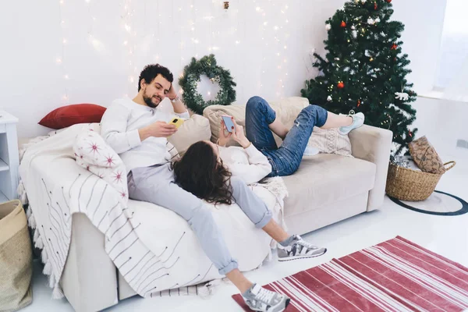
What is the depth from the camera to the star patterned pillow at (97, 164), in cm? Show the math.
Edges: (75, 137), (128, 197)
True size across the line of sight ≈ 33.4 cm
Apparent size = √((128 − 75)² + (197 − 137)²) = 80 px
Focal length ≈ 410 px
Depth = focal length × true size / apparent size = 410 × 33.4 / 80 = 171.2 cm
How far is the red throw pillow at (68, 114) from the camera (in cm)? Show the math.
Edges: (38, 121), (105, 110)
True size across the line of sight ≈ 38.8 cm
Apparent size = √((105 − 38)² + (121 − 110)²) = 68 px
Depth = focal length × true size / apparent size = 410 × 38.8 / 68 = 233.9 cm
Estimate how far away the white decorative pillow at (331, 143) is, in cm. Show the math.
Edges: (304, 152), (351, 152)
True size across the line of sight ≈ 32.6 cm
Apparent size = 351 − 304 = 47 px
Depth = focal length × true size / apparent size = 410 × 32.6 / 47 = 284.4 cm
